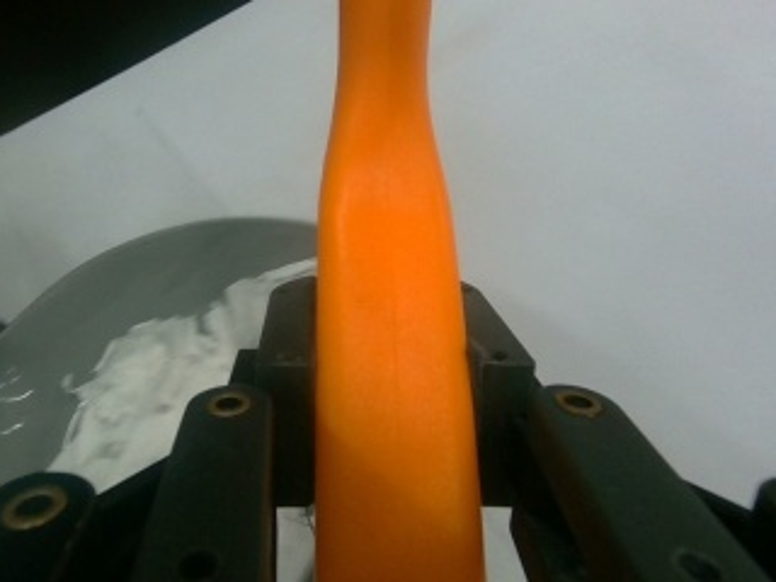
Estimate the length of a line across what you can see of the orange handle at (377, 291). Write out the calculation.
True size ≈ 2.3 cm
Endpoints: (318, 291), (459, 291)
Size in the image = 459 − 318 = 141 px
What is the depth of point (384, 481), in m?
0.071
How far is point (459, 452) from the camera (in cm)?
7.3
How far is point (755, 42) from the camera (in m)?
0.257
